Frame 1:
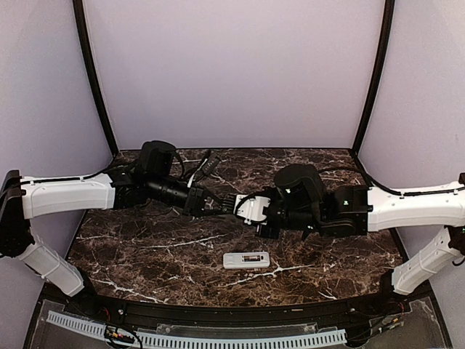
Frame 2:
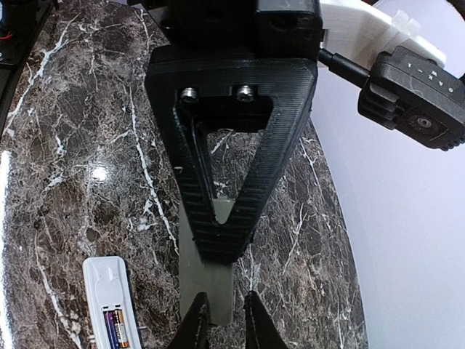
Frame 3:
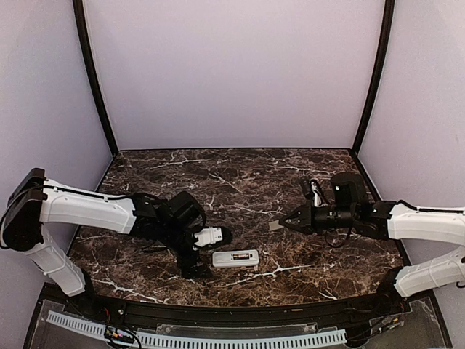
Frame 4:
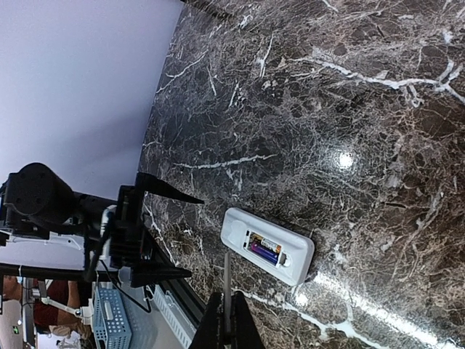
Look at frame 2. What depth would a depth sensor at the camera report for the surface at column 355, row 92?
The range from the camera to the surface at column 355, row 92 is 61.4cm.
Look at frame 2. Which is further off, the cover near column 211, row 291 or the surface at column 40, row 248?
Between the cover near column 211, row 291 and the surface at column 40, row 248, the object deeper in the scene is the surface at column 40, row 248.
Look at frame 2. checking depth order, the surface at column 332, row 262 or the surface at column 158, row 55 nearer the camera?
Comparing the surface at column 332, row 262 with the surface at column 158, row 55, the nearer to the camera is the surface at column 158, row 55.
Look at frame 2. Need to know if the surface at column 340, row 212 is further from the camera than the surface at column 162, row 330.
Yes.
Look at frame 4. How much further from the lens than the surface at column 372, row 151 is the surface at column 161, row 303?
The surface at column 161, row 303 is farther from the camera than the surface at column 372, row 151 by 27.9cm.
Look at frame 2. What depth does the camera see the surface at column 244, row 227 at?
From the look of it, the surface at column 244, row 227 is 8.8cm from the camera.
